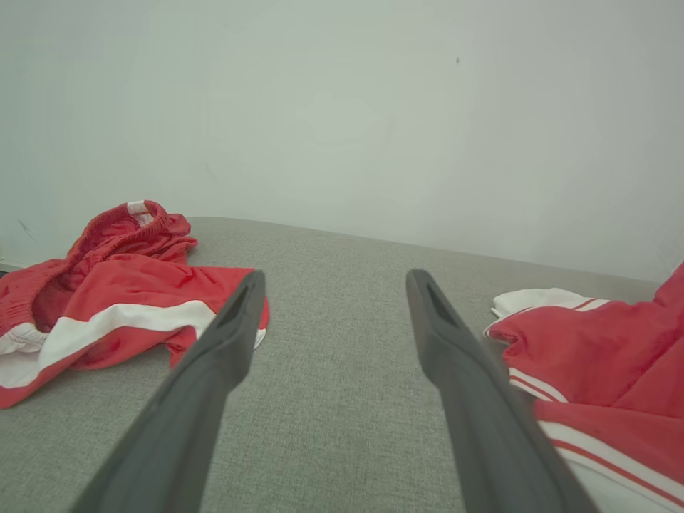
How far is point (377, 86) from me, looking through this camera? approximately 21.9 inches
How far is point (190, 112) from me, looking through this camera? approximately 23.5 inches
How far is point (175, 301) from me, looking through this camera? approximately 10.3 inches
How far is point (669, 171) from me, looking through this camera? approximately 21.9 inches
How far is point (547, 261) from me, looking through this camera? approximately 25.0 inches
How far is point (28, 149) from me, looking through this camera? approximately 25.8 inches
